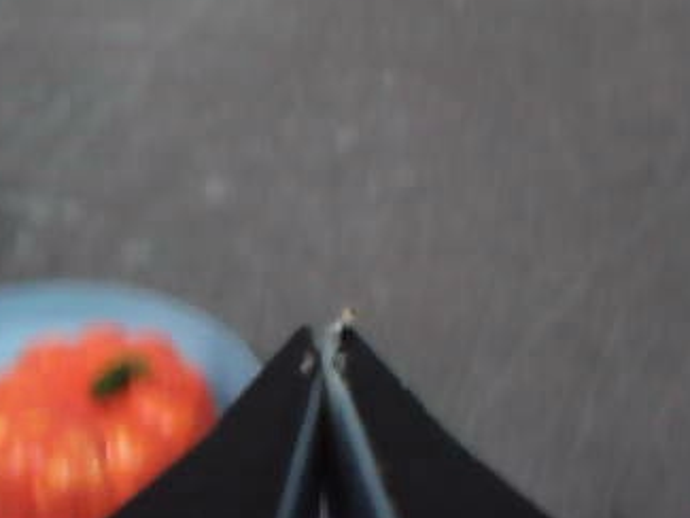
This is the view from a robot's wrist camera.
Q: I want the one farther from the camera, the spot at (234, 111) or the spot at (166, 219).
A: The spot at (234, 111), by depth.
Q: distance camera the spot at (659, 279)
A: Roughly 0.443 metres.
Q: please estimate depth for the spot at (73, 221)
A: Roughly 0.496 metres from the viewpoint.
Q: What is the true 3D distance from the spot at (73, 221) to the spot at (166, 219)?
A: The distance is about 0.049 metres.
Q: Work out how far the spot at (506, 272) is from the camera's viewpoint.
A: Estimated at 0.451 metres.
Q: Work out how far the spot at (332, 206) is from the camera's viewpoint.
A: Depth: 0.501 metres.
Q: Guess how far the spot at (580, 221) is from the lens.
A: 0.482 metres, roughly.
